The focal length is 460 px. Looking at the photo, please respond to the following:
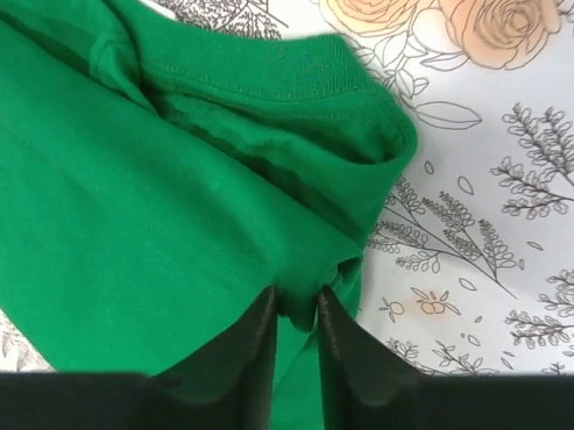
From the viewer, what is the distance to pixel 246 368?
79 millimetres

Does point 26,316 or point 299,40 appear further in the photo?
point 26,316

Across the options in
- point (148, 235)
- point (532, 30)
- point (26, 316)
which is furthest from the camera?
point (26, 316)

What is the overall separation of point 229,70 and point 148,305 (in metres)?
0.11

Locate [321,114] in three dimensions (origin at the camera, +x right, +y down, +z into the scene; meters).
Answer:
(0.012, -0.034, 0.156)

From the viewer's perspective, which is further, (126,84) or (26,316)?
(26,316)

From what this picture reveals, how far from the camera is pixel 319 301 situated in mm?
129

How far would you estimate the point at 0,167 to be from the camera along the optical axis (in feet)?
0.81

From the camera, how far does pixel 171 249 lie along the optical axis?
19.5 cm

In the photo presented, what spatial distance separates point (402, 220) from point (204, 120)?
84 millimetres

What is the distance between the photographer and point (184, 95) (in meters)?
0.18

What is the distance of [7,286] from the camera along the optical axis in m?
0.27

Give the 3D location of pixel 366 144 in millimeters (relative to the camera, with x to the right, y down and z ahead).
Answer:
(26, -23, 152)

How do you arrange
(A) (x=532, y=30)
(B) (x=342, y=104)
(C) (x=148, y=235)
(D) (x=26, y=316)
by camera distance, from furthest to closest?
(D) (x=26, y=316) → (C) (x=148, y=235) → (B) (x=342, y=104) → (A) (x=532, y=30)

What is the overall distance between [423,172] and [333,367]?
92mm

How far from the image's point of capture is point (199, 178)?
0.544 ft

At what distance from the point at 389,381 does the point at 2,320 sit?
39.8cm

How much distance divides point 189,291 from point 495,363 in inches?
4.98

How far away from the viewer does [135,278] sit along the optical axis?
0.698 ft

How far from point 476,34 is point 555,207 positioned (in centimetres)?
5.7

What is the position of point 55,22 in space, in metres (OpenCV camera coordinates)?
(-0.102, -0.085, 0.207)

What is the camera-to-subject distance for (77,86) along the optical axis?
190 millimetres

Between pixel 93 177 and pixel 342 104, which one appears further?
pixel 93 177
